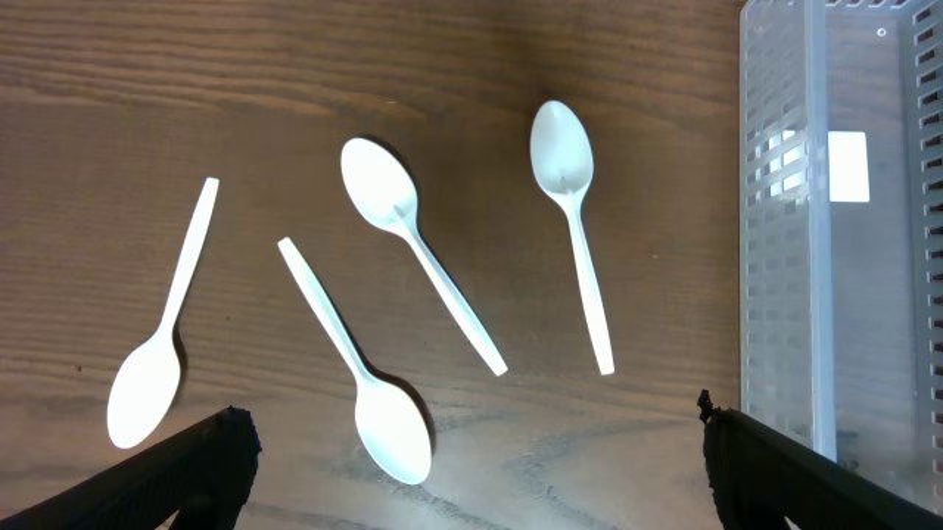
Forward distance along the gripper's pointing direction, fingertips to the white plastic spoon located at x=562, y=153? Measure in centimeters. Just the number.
22.4
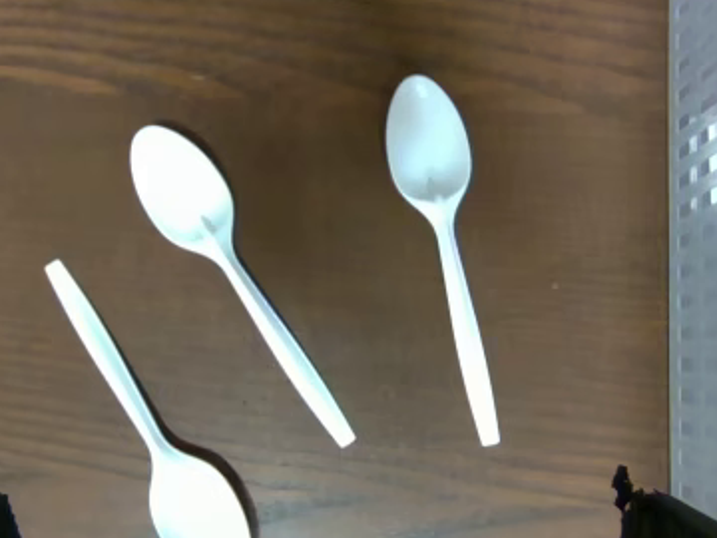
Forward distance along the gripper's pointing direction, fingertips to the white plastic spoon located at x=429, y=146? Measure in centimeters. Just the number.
22.4
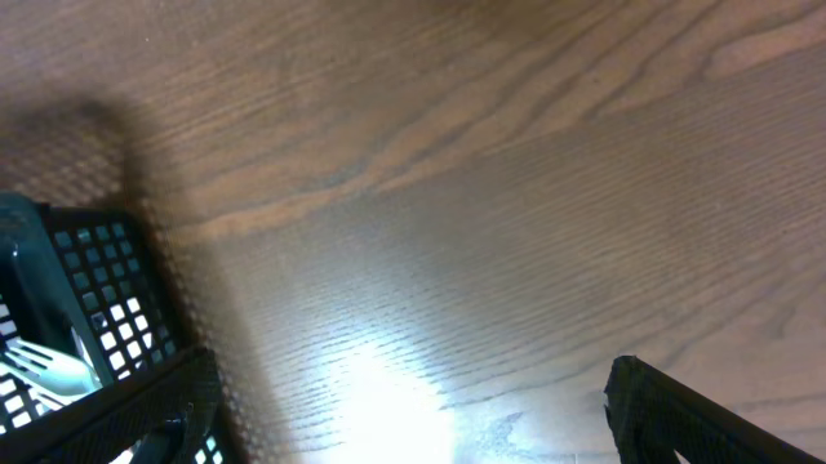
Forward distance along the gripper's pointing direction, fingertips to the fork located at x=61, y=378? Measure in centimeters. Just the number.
14.3
